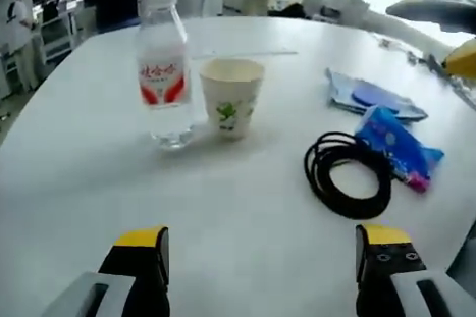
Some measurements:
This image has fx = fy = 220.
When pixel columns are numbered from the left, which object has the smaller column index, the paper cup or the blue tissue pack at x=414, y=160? the paper cup
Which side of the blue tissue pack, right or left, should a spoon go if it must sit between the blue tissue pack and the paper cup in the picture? left
